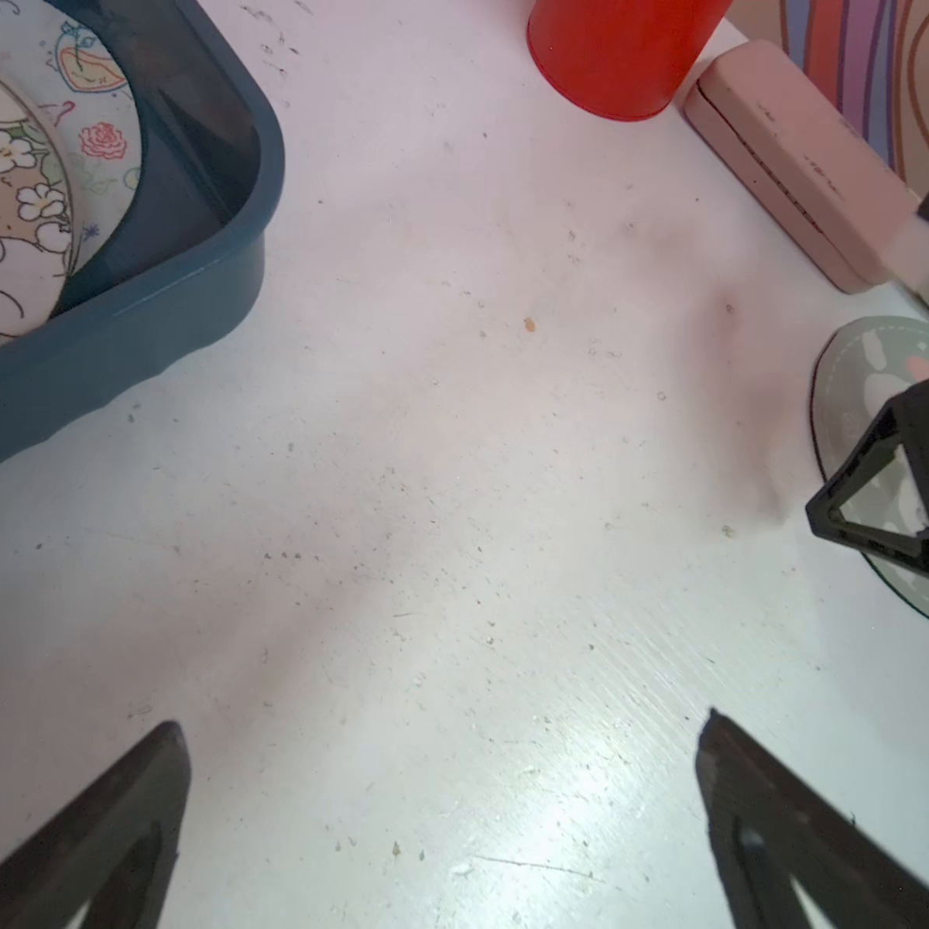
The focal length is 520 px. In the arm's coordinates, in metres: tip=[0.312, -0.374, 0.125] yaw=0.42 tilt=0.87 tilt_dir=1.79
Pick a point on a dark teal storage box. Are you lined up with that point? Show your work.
Dark teal storage box: pixel (164, 292)
Spot straight below the gripper: (369, 714)
Error right in the picture ≈ -0.073 m
Error up in the picture ≈ 0.108 m
Picture right, in the arm's axes = (cos(yaw), sin(yaw)) = (cos(0.42), sin(0.42)) = (0.913, 0.408)
Picture up, in the arm's axes = (-sin(yaw), cos(yaw)) = (-0.408, 0.913)
Move = error right · picture right + error up · picture up = -0.073 · (0.913, 0.408) + 0.108 · (-0.408, 0.913) = (-0.111, 0.069) m
Goal = tip + move = (0.312, -0.374) + (-0.111, 0.069) = (0.201, -0.305) m
Length of the move = √((-0.111)² + 0.069²) = 0.131 m
Lined up (within 0.02 m)? 0.131 ≥ 0.02, so no
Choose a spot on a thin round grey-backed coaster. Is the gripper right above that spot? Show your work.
Thin round grey-backed coaster: pixel (881, 353)
Spot straight below the gripper: (369, 714)
Error right in the picture ≈ 0.293 m
Error up in the picture ≈ 0.179 m
Picture right, in the arm's axes = (cos(yaw), sin(yaw)) = (cos(0.42), sin(0.42)) = (0.913, 0.408)
Picture up, in the arm's axes = (-sin(yaw), cos(yaw)) = (-0.408, 0.913)
Move = error right · picture right + error up · picture up = 0.293 · (0.913, 0.408) + 0.179 · (-0.408, 0.913) = (0.194, 0.283) m
Goal = tip + move = (0.312, -0.374) + (0.194, 0.283) = (0.506, -0.091) m
Length of the move = √(0.194² + 0.283²) = 0.343 m
Lined up (within 0.02 m)? 0.343 ≥ 0.02, so no
